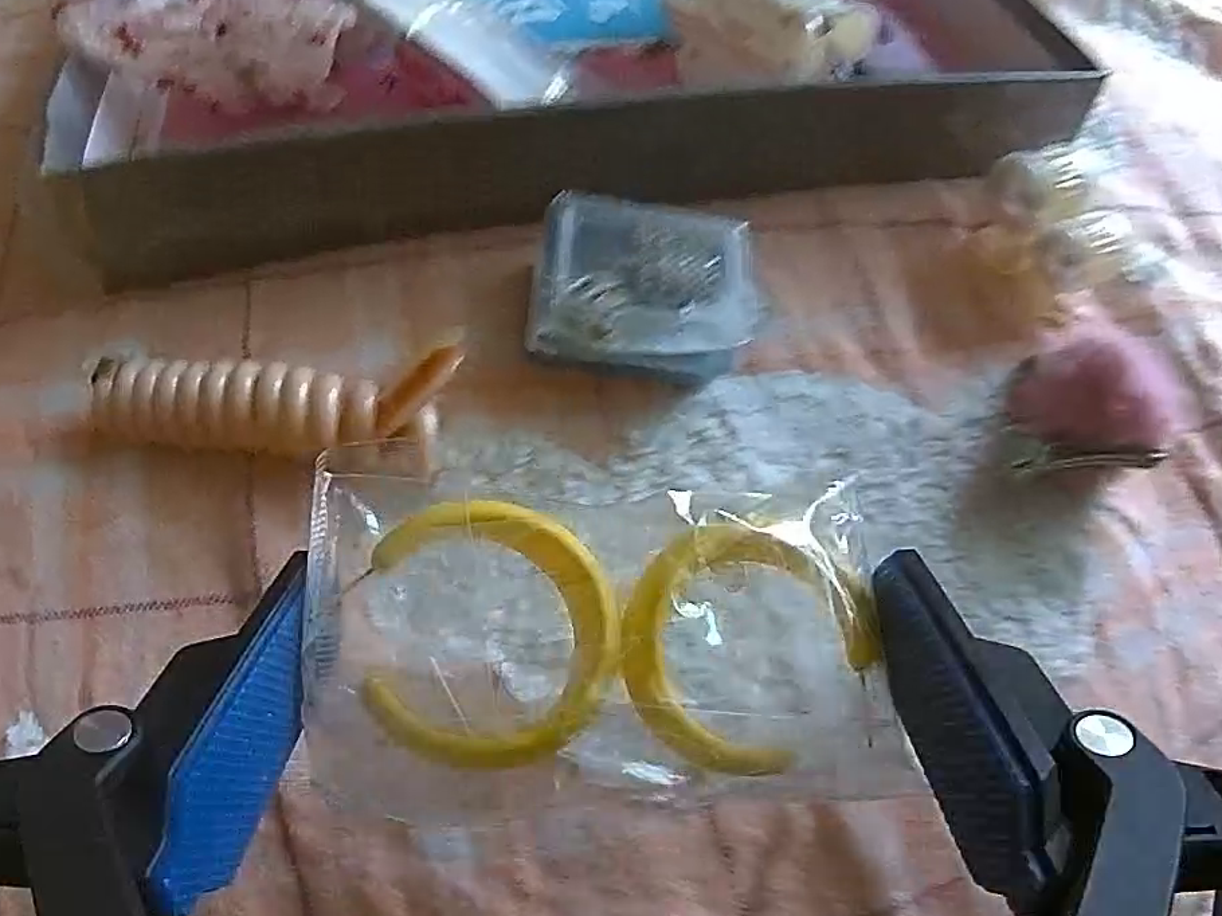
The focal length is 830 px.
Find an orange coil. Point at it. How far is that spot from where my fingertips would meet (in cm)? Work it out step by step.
Where the fingertips would meet: pixel (597, 573), depth: about 13.1 cm
Orange coil: pixel (156, 402), depth: about 14.8 cm
Ahead = object depth - fingertip depth = 14.8 - 13.1 = 1.7 cm
Right of the fingertips: about -8.8 cm
Down from the fingertips: about -2.6 cm
Distance = sqrt(ahead^2 + right^2 + down^2) = sqrt(1.7^2 + (-8.8)^2 + (-2.6)^2) = 9.3 cm
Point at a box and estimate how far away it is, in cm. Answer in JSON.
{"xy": [171, 195], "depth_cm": 16.4}
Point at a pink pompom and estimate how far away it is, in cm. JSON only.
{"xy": [1096, 383], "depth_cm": 16.7}
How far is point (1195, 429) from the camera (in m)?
0.191
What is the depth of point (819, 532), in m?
0.117
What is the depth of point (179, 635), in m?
0.135
